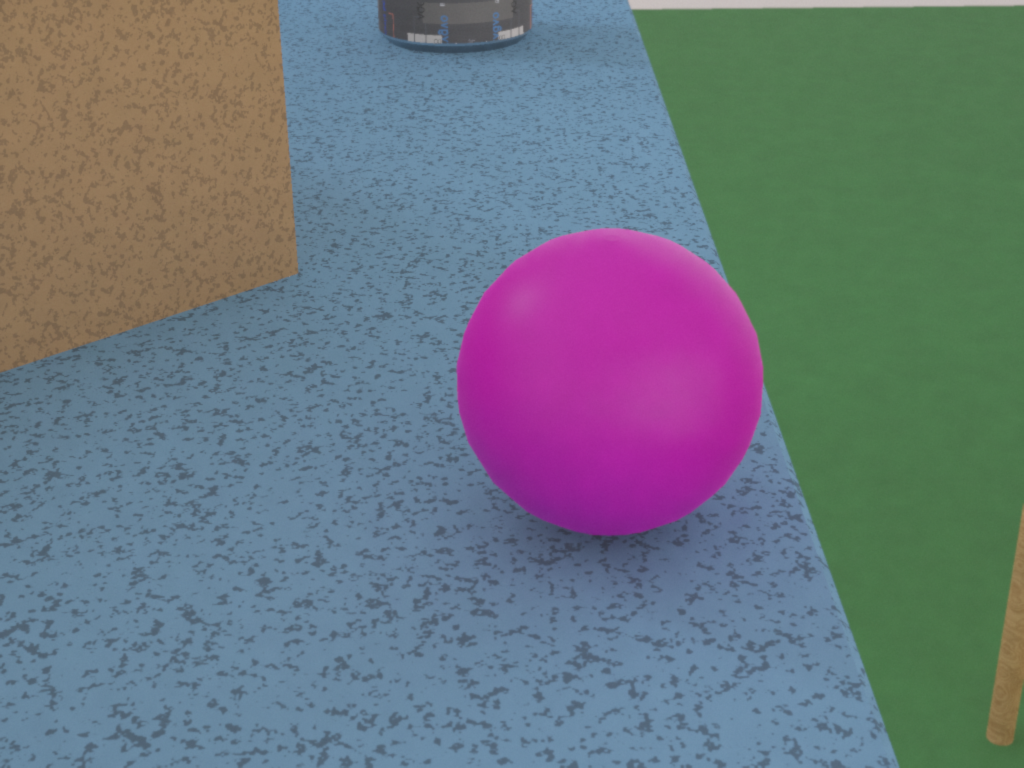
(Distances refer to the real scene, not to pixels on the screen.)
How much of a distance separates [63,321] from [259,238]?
5.8 centimetres

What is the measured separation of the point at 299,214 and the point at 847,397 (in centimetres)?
200.6

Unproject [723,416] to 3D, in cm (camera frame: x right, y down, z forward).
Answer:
(3.6, 0.6, 26.0)

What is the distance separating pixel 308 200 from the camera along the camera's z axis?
0.461m

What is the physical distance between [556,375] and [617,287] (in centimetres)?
1.9

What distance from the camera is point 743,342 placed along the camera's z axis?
266 millimetres

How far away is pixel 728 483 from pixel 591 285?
2.59 inches

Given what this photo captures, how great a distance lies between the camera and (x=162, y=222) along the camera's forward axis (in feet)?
1.220

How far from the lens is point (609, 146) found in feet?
1.668

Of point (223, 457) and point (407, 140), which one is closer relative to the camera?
point (223, 457)

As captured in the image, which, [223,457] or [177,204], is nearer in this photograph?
[223,457]

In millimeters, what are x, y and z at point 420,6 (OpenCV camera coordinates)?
(-37, -154, 617)

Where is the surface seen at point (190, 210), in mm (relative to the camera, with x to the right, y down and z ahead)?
(-80, -43, 377)

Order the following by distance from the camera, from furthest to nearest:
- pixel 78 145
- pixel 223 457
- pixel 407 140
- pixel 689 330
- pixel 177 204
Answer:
pixel 407 140, pixel 177 204, pixel 78 145, pixel 223 457, pixel 689 330

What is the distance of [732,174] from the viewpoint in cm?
336.6

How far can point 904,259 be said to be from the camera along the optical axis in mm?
2893

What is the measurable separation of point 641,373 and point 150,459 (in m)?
0.116

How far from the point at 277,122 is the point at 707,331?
16.9 cm

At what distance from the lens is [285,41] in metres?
0.649

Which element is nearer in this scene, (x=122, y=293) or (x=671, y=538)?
(x=671, y=538)

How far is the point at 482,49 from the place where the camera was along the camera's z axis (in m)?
0.628

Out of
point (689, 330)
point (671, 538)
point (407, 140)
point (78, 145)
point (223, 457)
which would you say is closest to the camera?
point (689, 330)

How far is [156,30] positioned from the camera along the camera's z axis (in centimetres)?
35.4
